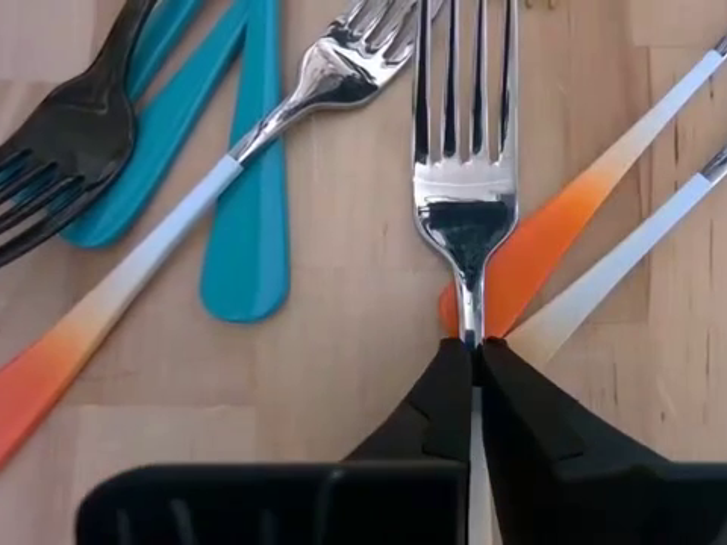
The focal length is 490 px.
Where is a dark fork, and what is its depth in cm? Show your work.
Position in the image: (28, 167)
Edge pixels: (26, 119), (101, 193)
Size in the image = sqrt((101 - 26)^2 + (193 - 119)^2) = 105 px
Real size: about 2.5 cm
Depth = focal length * real size / size in the image = 490 * 2.5 / 105 = 11.7 cm
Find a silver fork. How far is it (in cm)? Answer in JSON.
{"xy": [467, 221], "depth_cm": 11.3}
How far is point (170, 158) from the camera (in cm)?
11.5
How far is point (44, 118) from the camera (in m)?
0.11
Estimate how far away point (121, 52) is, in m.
0.12
